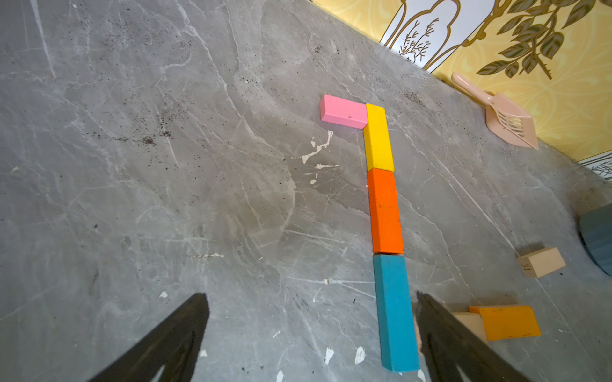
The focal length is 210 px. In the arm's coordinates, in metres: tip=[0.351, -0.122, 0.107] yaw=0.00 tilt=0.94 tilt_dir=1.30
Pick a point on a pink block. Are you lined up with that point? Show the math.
Pink block: pixel (344, 111)
Going straight down, the gripper lands at: (268, 297)
Error right in the picture ≈ 0.079 m
Error up in the picture ≈ 0.195 m
Picture right, in the arm's axes = (cos(yaw), sin(yaw)) = (cos(0.00), sin(0.00)) = (1.000, 0.000)
Picture up, in the arm's axes = (-sin(yaw), cos(yaw)) = (0.000, 1.000)
Move = error right × picture right + error up × picture up = 0.079 × (1.000, 0.000) + 0.195 × (0.000, 1.000) = (0.079, 0.195) m
Target = tip + move = (0.351, -0.122) + (0.079, 0.195) = (0.430, 0.073) m
Distance to move = √(0.079² + 0.195²) = 0.210 m
Lined up (within 0.02 m)? 0.210 ≥ 0.02, so no
